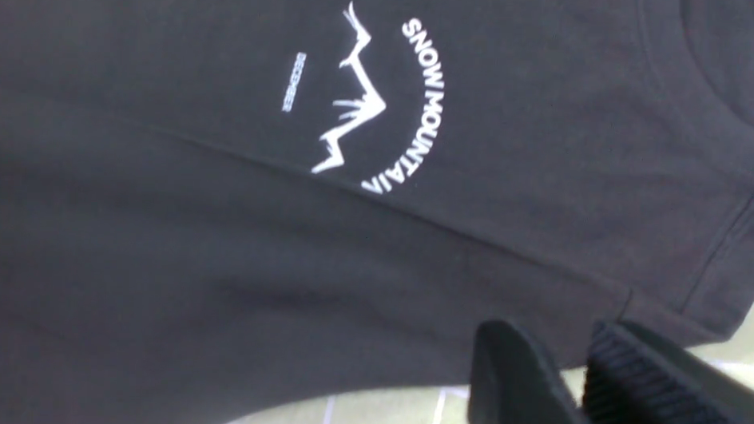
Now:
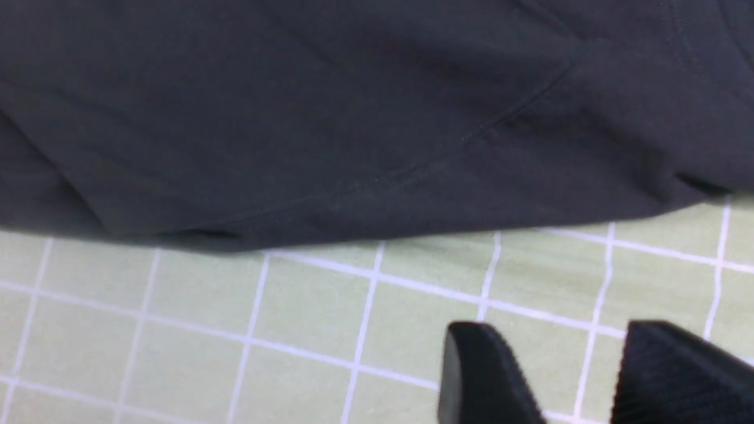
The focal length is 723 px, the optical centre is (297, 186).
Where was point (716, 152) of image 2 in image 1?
[682, 168]
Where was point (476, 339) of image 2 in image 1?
on the gripper
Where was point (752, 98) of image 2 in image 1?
[715, 119]
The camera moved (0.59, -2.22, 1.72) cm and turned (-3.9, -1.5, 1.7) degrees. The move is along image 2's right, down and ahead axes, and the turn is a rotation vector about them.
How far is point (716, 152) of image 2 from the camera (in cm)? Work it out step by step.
Same point in image 1: (682, 168)
Lens distortion: small
With the camera's turn undone = (682, 168) rotated by (3.9, 1.5, -1.7) degrees = (707, 106)
Parallax in y = 106 - 152 = -46 px
Pixels from centre = 106 - 186 = -80 px
Depth = (focal length * move down - pixels from centre * move ahead) / parallax = (723 * (-2.22) - (-80) * 1.72) / (-46) = (-1605.06 - (-137.6)) / (-46) = -1467.46 / (-46) = 31.9 cm
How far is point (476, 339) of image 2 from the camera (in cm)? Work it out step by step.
Same point in image 1: it moves with the camera, so can't triangulate
Estimated depth ≈ 10.2 cm
